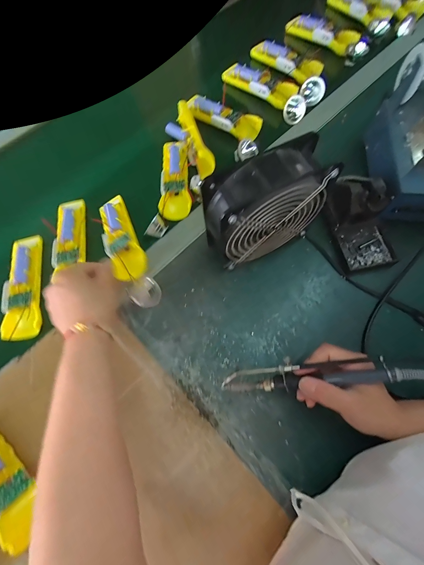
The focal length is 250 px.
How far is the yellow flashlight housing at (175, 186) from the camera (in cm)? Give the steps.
Endpoints: (175, 141), (175, 221)
Actual span ≈ 13.6 cm
Apparent span = 221 - 141 = 80 px
Depth = focal length * actual span / apparent span = 250 * 13.6 / 80 = 42.5 cm
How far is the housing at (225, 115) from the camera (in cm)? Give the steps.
Endpoints: (187, 106), (260, 132)
Actual span ≈ 14.2 cm
Apparent span = sqrt((260 - 187)^2 + (132 - 106)^2) = 77 px
Depth = focal length * actual span / apparent span = 250 * 14.2 / 77 = 46.1 cm
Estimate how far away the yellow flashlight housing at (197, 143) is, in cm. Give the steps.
Endpoints: (181, 100), (210, 175)
Actual span ≈ 14.1 cm
Apparent span = sqrt((210 - 181)^2 + (175 - 100)^2) = 80 px
Depth = focal length * actual span / apparent span = 250 * 14.1 / 80 = 44.1 cm
